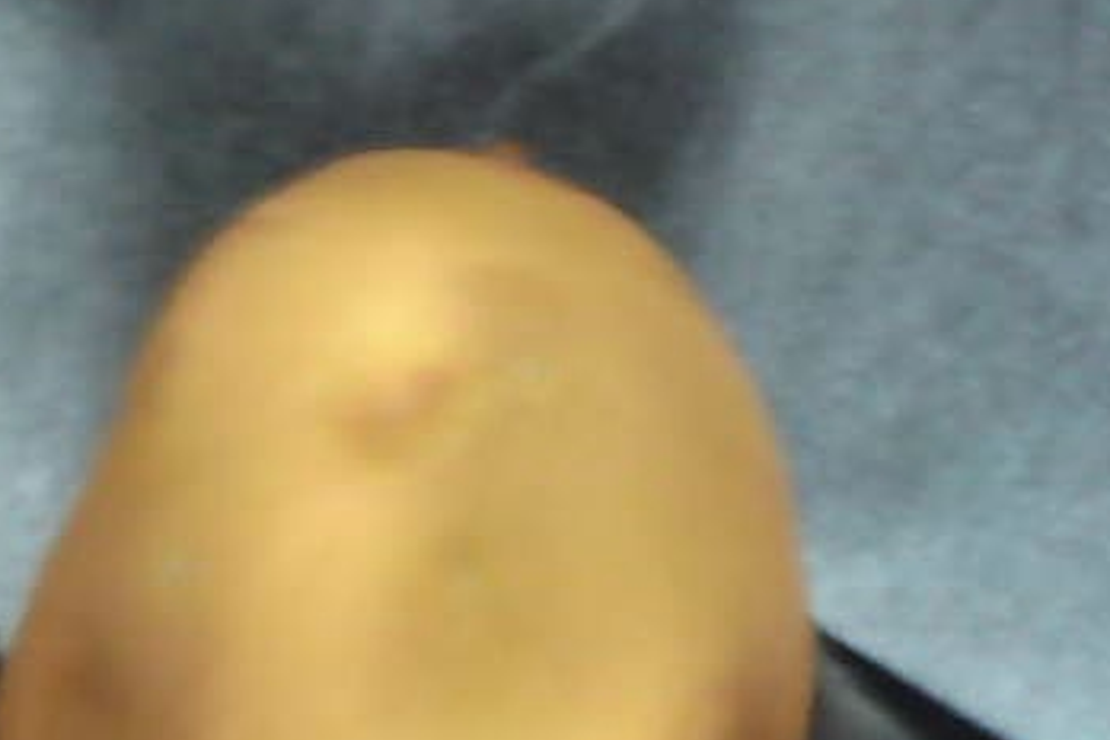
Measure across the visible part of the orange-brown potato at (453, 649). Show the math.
Actual span ≈ 6.3 cm
Endpoints: (11, 649), (814, 649)
Span in the image = 814 − 11 = 803 px
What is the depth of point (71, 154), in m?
0.148
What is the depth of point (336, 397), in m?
0.103
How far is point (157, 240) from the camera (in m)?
0.150
